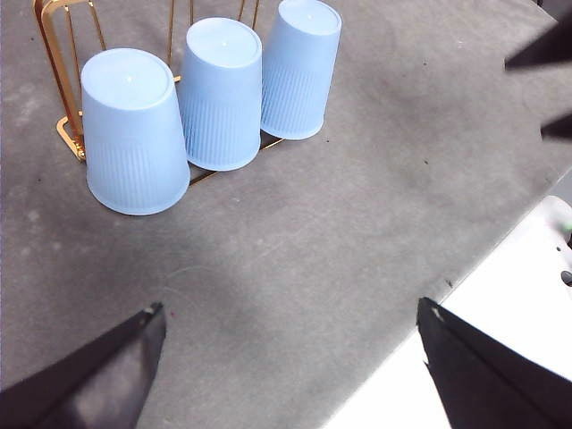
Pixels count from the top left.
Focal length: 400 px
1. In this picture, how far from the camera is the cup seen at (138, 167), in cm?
That's 28.9 cm.
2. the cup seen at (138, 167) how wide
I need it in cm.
It measures about 6.6 cm.
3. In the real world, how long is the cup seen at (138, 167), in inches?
Maybe 5.0 in.
